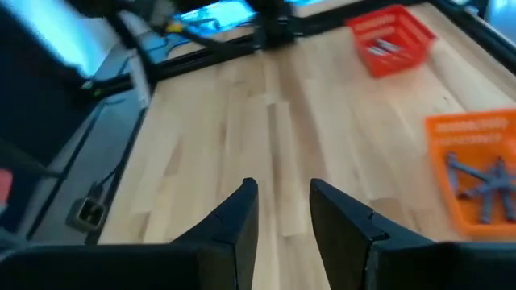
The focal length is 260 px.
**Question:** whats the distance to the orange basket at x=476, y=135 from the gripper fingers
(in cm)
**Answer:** I estimate 36.0 cm.

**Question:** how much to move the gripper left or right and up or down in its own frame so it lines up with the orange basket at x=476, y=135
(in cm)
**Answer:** Go 27.1 cm right and 5.4 cm down.

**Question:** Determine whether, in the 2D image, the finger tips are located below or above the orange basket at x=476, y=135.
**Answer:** The finger tips appear below the orange basket at x=476, y=135 in the 2D image.

